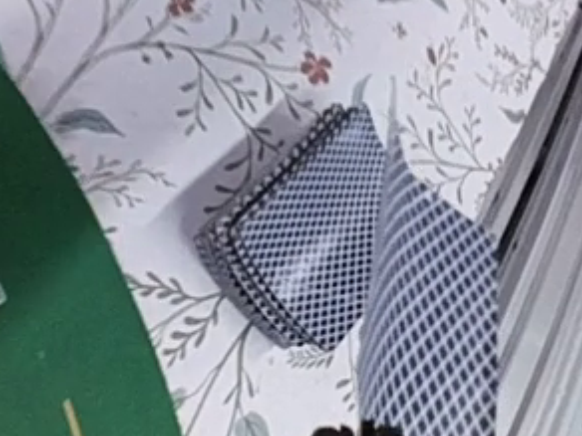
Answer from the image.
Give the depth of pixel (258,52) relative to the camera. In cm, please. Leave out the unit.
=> 29.3
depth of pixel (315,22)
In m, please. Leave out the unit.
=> 0.317
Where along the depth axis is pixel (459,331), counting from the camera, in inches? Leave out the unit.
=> 4.7
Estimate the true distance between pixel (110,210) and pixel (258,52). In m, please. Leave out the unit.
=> 0.101
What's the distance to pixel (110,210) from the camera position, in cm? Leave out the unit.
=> 24.0
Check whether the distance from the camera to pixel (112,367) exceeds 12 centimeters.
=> Yep
